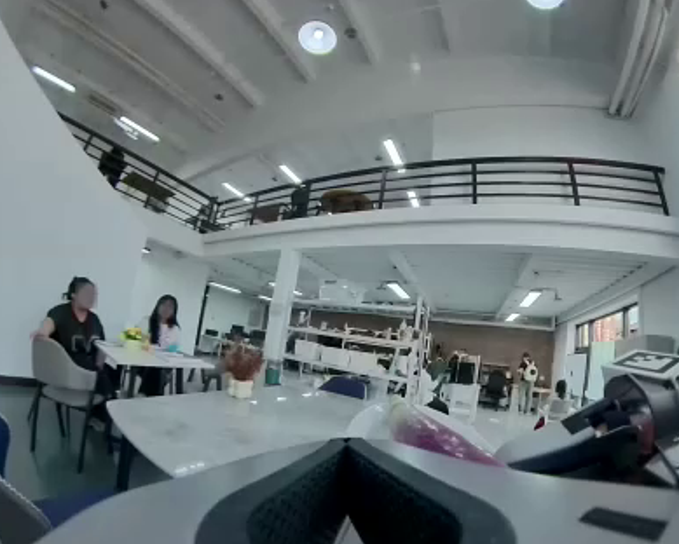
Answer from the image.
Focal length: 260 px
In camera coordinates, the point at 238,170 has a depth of 772 cm.
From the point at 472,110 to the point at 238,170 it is 651 cm.
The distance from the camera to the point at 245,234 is 463 cm.
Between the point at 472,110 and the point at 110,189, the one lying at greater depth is the point at 472,110.
